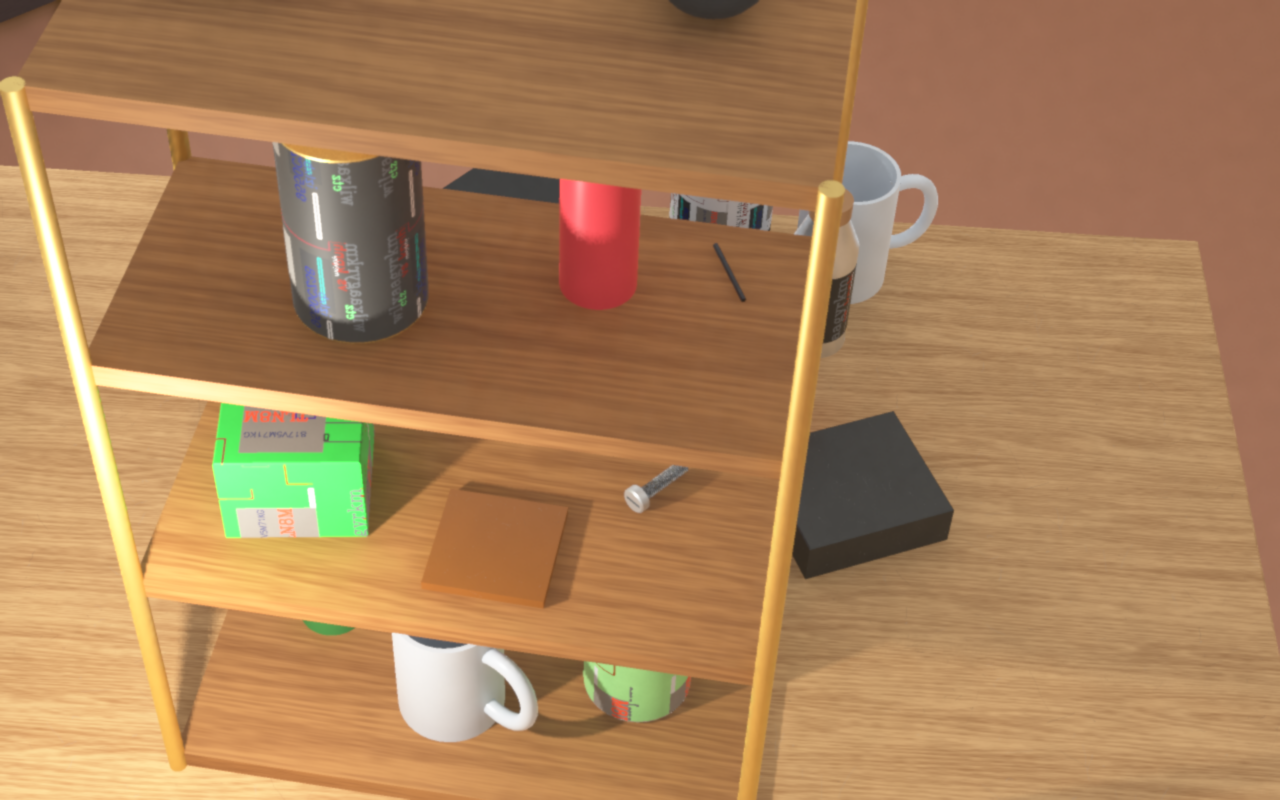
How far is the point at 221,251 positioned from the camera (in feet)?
3.297

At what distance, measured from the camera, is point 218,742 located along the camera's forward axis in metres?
1.199

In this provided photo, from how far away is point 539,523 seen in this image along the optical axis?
1.100 m

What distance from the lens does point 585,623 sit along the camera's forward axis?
3.486ft

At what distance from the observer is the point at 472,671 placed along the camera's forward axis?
1158 millimetres

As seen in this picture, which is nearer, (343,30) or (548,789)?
(343,30)

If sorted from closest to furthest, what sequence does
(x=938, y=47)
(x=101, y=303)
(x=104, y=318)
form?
1. (x=104, y=318)
2. (x=101, y=303)
3. (x=938, y=47)

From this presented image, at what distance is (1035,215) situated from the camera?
254.3 centimetres

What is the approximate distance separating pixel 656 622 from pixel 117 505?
28.5cm

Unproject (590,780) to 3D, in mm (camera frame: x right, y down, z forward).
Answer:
(-29, 226, 1190)

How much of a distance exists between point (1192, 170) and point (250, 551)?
182.9cm

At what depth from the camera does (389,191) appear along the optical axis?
0.898 m

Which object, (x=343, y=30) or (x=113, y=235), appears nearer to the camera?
(x=343, y=30)

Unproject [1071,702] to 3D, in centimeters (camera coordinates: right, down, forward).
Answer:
(27.0, 19.0, 125.6)

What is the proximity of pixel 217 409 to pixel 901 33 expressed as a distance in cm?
182.0

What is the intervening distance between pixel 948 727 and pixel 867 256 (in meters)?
0.379

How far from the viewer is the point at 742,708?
1229 millimetres

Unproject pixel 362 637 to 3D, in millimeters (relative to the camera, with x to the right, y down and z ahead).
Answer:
(-174, 149, 1255)

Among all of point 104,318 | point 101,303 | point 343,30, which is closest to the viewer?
point 343,30

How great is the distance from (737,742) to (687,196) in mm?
425

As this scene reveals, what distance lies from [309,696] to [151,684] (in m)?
0.118

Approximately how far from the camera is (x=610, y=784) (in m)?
1.189

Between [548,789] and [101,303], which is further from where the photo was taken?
[101,303]
